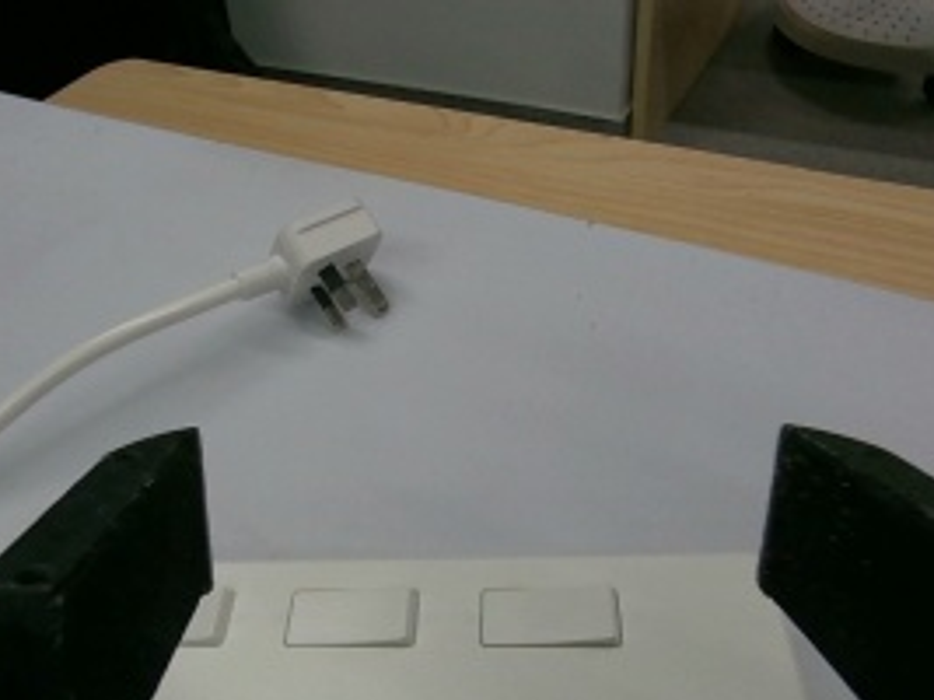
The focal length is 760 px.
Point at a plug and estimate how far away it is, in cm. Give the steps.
Pixel: (323, 246)
Edge pixels: (297, 222), (330, 322)
Size in pixels = sqrt((330 - 297)^2 + (322 - 222)^2) = 105 px
Physical size: about 3.7 cm
Distance = focal length * physical size / size in pixels = 760 * 3.7 / 105 = 26.8 cm
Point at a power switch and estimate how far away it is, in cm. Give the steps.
Pixel: (564, 617)
Edge pixels: (484, 616), (617, 616)
Size in pixels = 617 - 484 = 133 px
Physical size: about 2.8 cm
Distance = focal length * physical size / size in pixels = 760 * 2.8 / 133 = 16.0 cm
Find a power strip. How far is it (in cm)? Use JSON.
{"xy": [421, 698], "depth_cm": 15.8}
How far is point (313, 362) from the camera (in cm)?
26.7
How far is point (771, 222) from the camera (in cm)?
31.2
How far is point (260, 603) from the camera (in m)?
0.177
